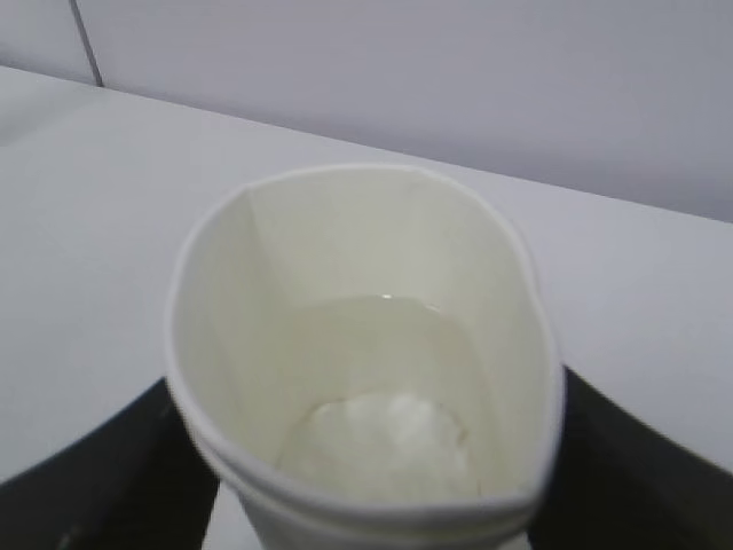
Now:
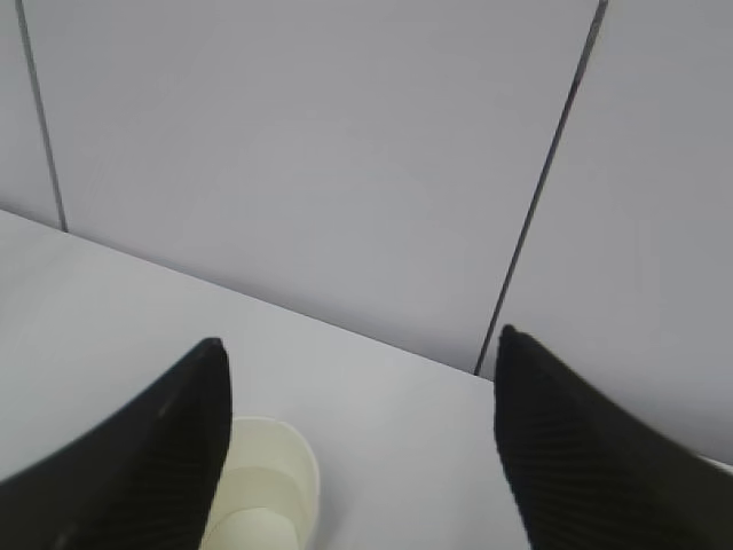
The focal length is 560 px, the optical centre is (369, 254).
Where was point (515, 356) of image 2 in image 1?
on the gripper
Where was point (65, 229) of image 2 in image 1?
[100, 83]
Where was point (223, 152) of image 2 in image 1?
out of view
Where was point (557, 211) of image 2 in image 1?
out of view
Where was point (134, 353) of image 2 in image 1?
[164, 209]
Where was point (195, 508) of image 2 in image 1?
on the gripper
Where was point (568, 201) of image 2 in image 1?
out of view
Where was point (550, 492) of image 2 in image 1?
on the gripper
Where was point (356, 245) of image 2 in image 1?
out of view
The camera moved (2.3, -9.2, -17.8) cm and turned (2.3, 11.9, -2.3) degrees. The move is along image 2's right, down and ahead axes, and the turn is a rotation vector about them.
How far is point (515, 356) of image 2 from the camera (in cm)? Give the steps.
In image 1: it moves with the camera, so can't triangulate
Depth by eye ~ 11.1 cm
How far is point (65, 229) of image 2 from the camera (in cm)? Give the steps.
In image 1: (100, 83)
Lens distortion: small
Without the rotation = (100, 83) rotated by (-2.3, -11.9, 2.3) degrees = (-49, 72)
Disparity in y = 72 - 229 = -157 px
Pixels from centre = 72 - 254 = -182 px
Depth = (focal length * move down - pixels from centre * move ahead) / disparity = (560 * (-9.2) - (-182) * (-17.8)) / (-157) = (-5152 - 3239.6) / (-157) = -8391.6 / (-157) = 53.4 cm
